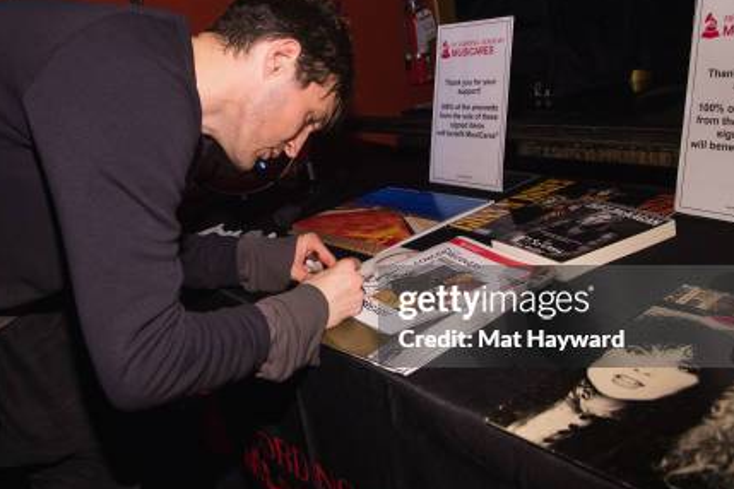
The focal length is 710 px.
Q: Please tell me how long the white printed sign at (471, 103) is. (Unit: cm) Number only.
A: 25.2
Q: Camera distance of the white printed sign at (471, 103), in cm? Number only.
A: 108.0
